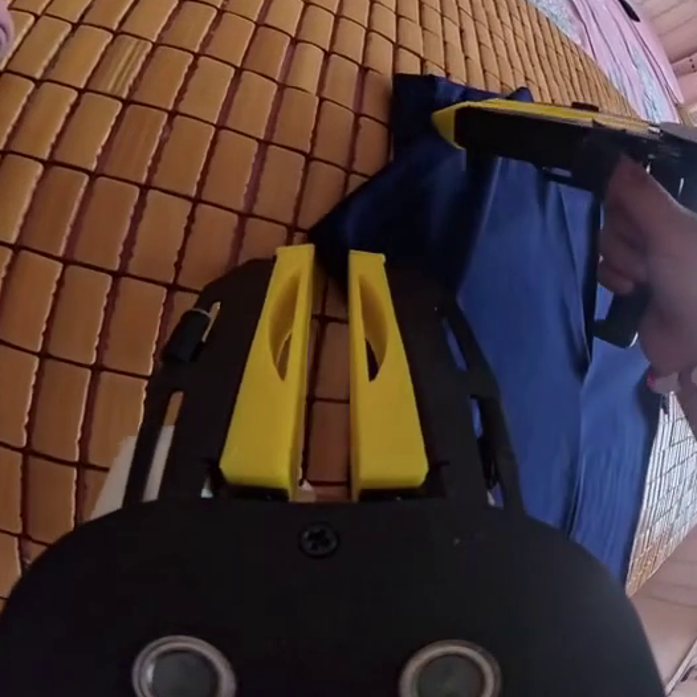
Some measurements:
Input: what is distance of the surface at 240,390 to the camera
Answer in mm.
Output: The camera is 78 millimetres from the surface at 240,390.
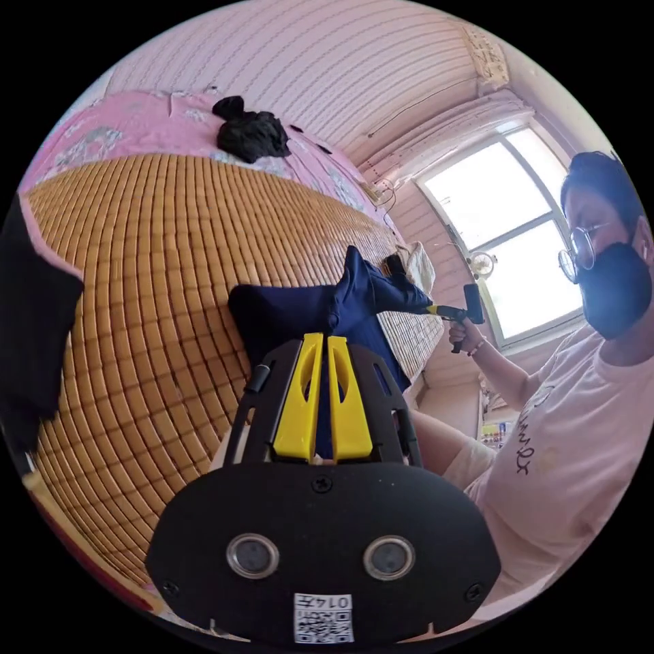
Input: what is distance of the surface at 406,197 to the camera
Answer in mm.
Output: The camera is 1581 millimetres from the surface at 406,197.
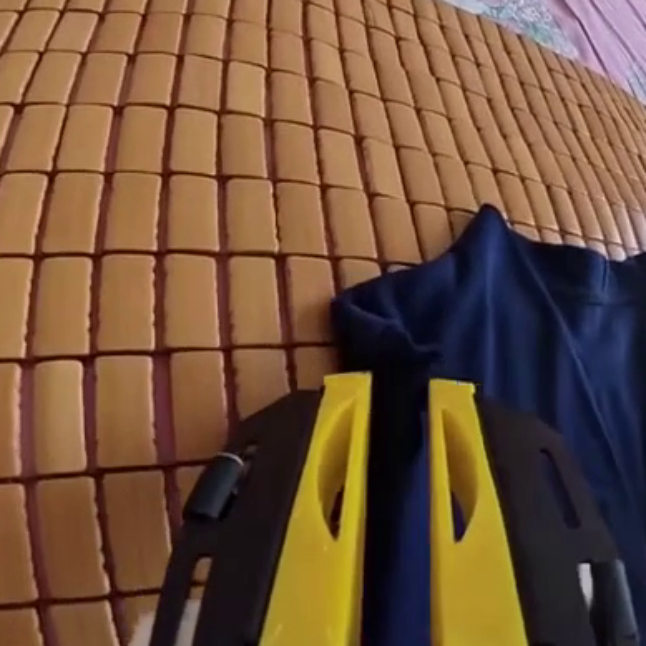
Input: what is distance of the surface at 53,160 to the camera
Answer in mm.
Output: The camera is 175 millimetres from the surface at 53,160.
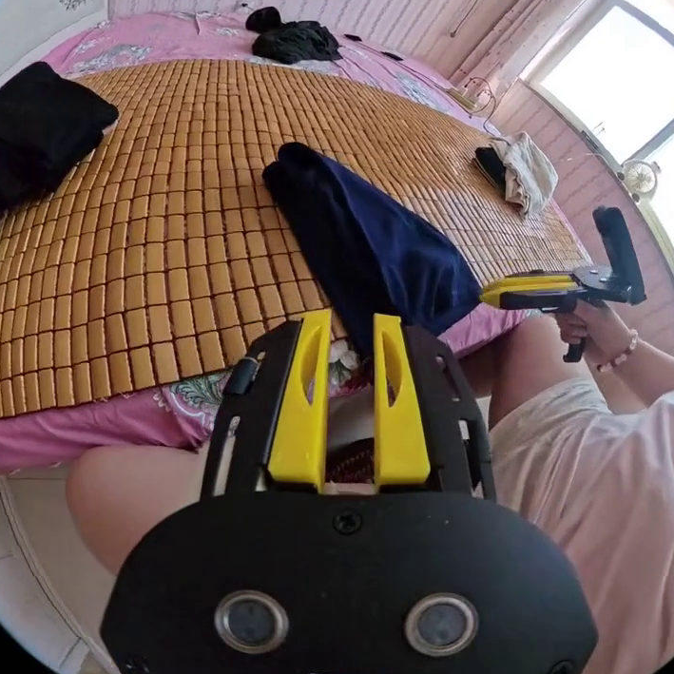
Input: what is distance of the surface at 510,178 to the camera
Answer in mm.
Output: The camera is 575 millimetres from the surface at 510,178.
